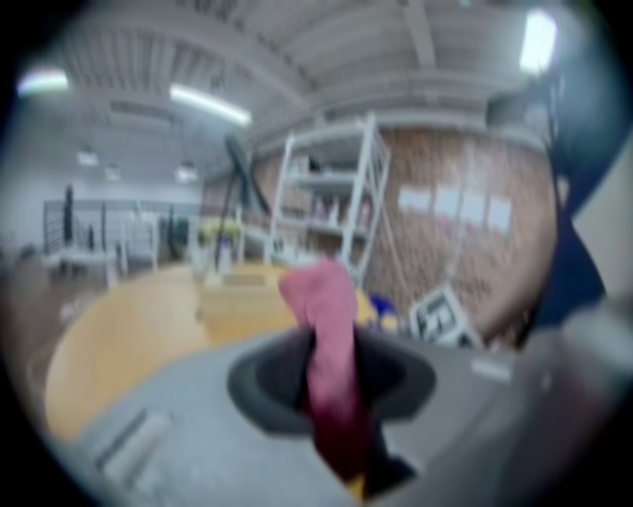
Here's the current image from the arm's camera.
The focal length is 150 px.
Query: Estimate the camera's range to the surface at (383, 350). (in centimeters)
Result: 6.7 centimetres
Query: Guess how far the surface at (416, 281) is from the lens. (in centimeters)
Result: 127.3 centimetres
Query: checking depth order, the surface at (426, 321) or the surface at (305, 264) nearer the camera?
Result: the surface at (426, 321)
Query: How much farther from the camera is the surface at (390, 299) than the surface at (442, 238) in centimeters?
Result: 27.8 centimetres
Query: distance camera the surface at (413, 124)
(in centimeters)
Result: 114.9 centimetres
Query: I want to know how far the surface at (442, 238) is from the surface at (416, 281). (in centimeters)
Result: 47.0 centimetres
